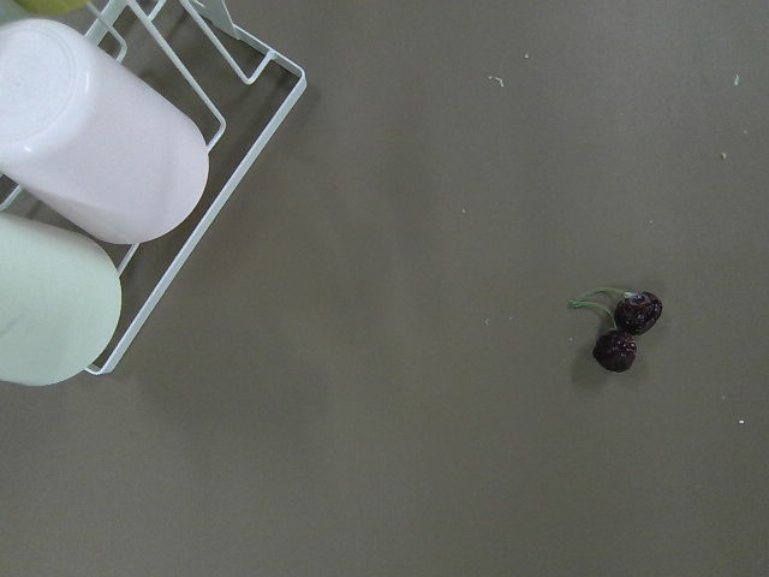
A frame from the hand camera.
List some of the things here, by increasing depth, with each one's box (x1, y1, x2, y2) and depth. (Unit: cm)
white plastic cup: [0, 19, 209, 244]; 20.1 cm
white plastic cup: [0, 213, 121, 386]; 23.0 cm
dark red cherry: [592, 329, 637, 373]; 34.2 cm
dark red cherry: [614, 291, 662, 335]; 34.8 cm

